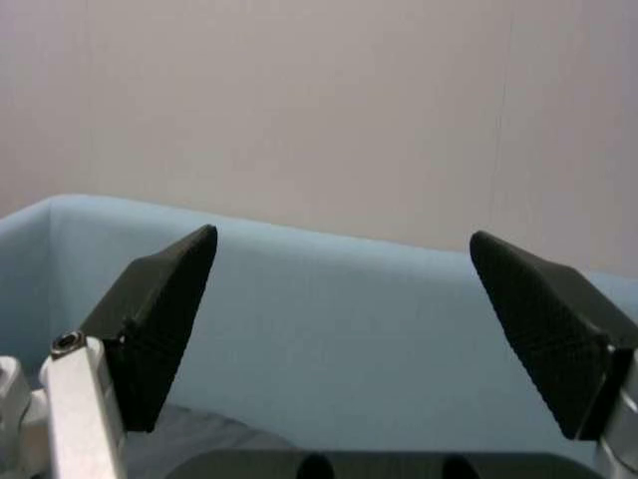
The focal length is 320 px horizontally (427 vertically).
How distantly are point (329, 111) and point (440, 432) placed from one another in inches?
23.87

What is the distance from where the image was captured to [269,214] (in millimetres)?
868

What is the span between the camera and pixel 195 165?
0.91 metres

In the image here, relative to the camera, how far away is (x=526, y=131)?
2.295ft

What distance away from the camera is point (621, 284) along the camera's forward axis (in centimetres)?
64.3

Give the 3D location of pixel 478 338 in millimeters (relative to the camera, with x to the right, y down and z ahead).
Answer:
(334, 150, 662)

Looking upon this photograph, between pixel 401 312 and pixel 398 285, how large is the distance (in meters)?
0.04

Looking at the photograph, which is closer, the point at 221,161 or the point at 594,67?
the point at 594,67

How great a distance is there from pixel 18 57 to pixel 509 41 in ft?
4.60

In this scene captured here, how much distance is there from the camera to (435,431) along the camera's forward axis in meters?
0.70

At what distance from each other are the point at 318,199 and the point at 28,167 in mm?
1002

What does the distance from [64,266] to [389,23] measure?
40.42 inches

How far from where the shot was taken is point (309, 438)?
0.78 metres

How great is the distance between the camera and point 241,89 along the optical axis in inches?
33.24

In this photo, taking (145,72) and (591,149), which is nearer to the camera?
(591,149)

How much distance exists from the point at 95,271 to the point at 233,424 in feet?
1.73

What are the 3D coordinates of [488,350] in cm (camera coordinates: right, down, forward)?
(35.5, 16.8, 65.9)

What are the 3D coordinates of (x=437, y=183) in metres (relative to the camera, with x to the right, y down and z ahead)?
(0.284, -0.102, 0.755)

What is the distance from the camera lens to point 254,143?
85.5cm

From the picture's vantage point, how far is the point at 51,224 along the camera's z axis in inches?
36.40
